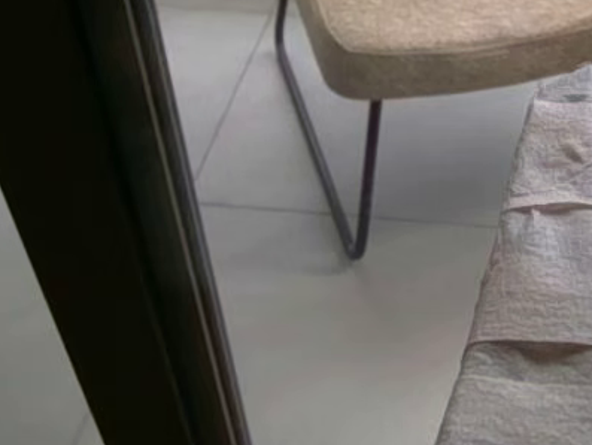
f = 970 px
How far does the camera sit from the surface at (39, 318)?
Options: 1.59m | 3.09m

1.59m

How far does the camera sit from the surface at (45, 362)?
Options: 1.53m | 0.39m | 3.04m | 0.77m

1.53m

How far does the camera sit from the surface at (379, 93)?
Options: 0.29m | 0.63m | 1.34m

1.34m

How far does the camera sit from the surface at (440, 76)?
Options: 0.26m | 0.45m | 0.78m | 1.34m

1.34m

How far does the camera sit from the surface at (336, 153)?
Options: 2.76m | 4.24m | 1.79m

1.79m

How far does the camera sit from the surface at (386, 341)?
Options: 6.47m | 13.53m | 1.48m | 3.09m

1.48m

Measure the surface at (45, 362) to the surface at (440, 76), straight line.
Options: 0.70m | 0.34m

0.70m

